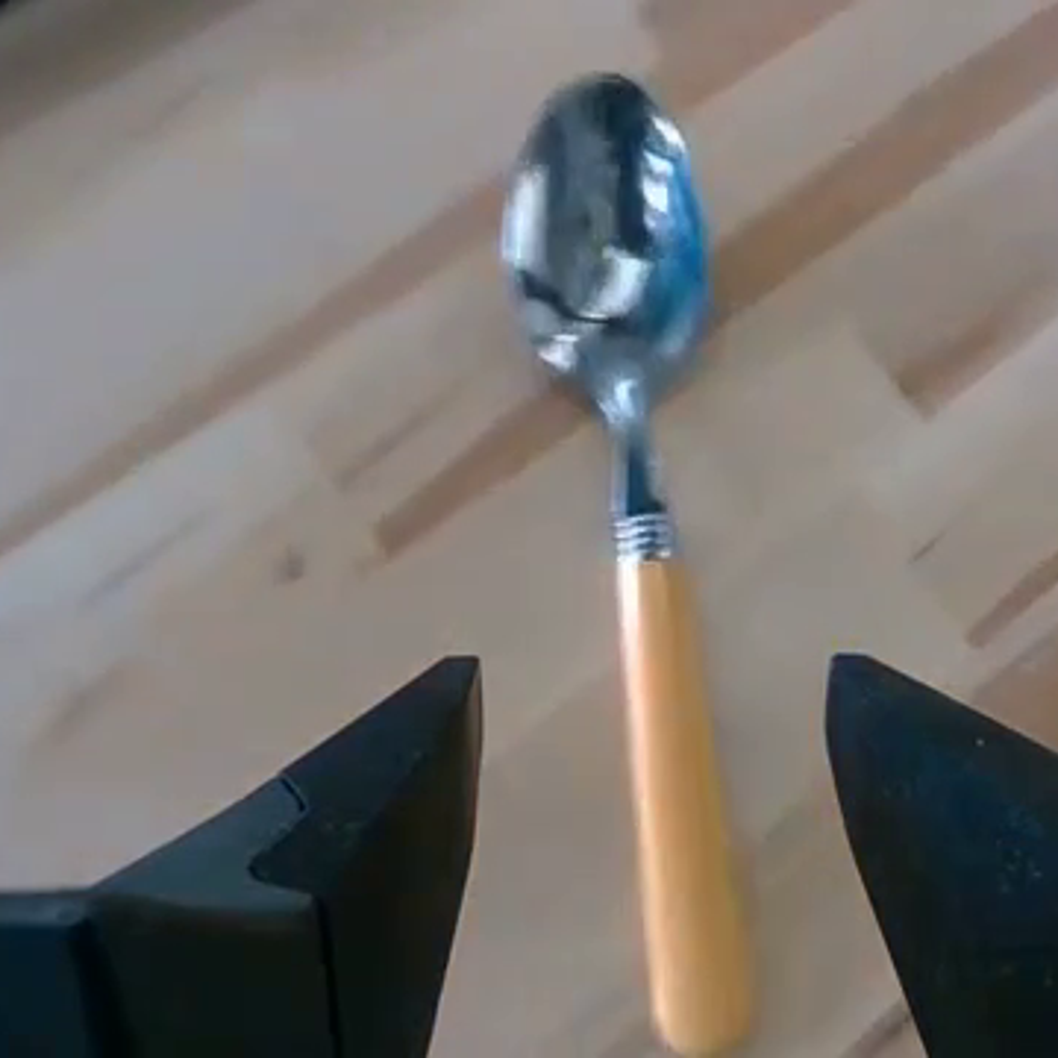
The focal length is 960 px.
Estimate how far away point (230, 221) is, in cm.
19.6
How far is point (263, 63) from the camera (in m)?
0.20
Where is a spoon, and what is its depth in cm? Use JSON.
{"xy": [603, 221], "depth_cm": 19.0}
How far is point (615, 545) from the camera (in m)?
0.20
